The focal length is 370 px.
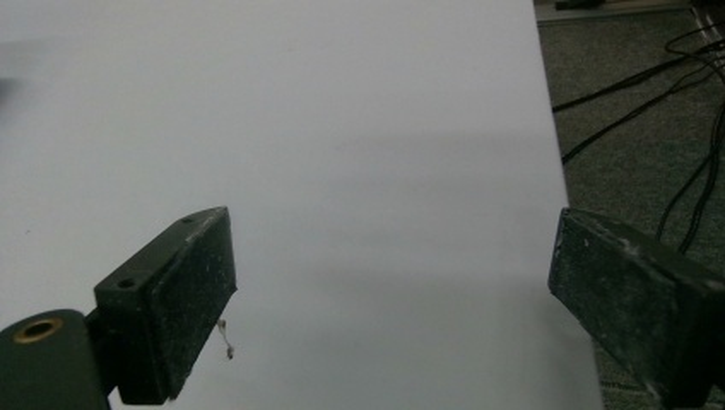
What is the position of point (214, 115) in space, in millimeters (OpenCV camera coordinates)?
(-73, -45, 185)

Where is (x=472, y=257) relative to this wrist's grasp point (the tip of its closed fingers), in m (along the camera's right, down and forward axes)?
(0.028, 0.009, 0.010)

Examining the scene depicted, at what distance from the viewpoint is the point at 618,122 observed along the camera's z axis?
0.99 metres

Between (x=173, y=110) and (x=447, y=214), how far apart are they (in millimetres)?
153

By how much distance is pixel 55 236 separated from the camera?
166 mm

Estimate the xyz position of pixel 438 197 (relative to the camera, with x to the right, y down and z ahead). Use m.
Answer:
(0.028, -0.003, 0.136)

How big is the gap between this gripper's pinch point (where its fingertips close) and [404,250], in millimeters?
18

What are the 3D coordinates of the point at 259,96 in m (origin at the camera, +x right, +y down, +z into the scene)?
(-0.051, -0.055, 0.186)

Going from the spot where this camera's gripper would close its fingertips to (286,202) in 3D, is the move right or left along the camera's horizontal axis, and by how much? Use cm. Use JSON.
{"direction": "left", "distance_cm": 3.9}

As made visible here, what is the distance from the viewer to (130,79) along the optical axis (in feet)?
0.72

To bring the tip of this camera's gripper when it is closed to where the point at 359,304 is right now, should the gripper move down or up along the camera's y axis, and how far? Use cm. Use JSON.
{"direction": "down", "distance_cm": 2.4}

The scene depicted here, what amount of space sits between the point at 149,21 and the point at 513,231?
0.27m

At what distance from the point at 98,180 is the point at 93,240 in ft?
0.12

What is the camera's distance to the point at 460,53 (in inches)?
6.72

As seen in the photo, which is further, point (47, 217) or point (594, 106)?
point (594, 106)

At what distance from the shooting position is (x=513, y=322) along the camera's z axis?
0.359 ft

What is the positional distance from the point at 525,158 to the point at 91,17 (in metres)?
0.32

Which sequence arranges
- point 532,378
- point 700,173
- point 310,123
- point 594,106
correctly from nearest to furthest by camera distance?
1. point 532,378
2. point 310,123
3. point 700,173
4. point 594,106

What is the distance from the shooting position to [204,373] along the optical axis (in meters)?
0.12

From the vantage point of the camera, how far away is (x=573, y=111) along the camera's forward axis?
1037 millimetres

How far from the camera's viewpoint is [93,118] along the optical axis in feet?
0.68

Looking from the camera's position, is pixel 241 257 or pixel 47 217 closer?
pixel 241 257

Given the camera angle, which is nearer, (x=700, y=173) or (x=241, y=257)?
(x=241, y=257)

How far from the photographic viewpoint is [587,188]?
3.012 feet

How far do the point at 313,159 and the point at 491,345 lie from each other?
97 mm

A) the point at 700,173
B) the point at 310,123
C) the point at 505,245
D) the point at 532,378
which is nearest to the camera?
the point at 532,378

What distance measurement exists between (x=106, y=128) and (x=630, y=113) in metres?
1.19
